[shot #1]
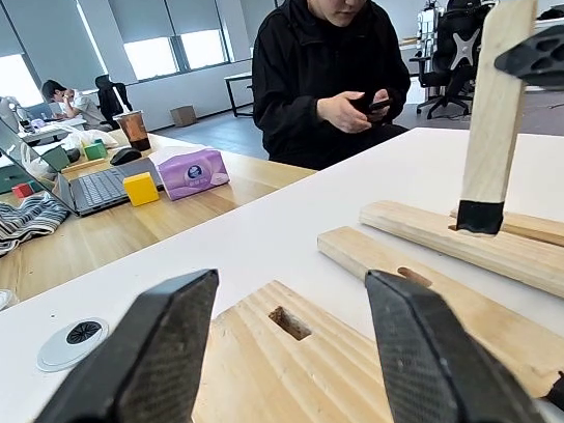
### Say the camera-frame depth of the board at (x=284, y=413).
roughly 0.154 meters

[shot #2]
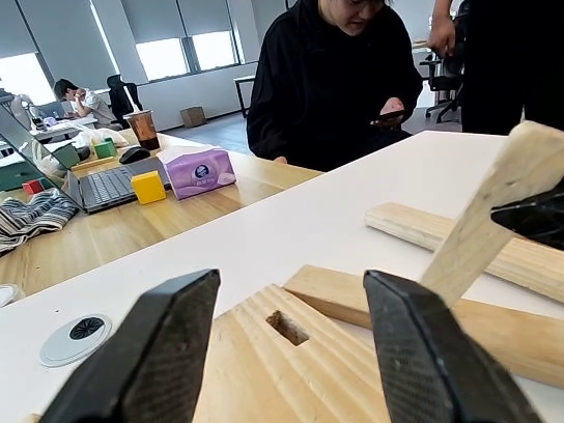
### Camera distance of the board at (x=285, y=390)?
roughly 0.159 meters

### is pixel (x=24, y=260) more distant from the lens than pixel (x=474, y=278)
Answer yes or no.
yes

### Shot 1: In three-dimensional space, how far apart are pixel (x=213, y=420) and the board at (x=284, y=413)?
roughly 0.039 meters

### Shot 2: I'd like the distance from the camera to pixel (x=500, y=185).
roughly 0.140 meters

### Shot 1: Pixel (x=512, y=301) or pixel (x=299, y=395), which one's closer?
pixel (x=299, y=395)

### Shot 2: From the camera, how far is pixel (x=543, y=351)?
roughly 0.164 meters

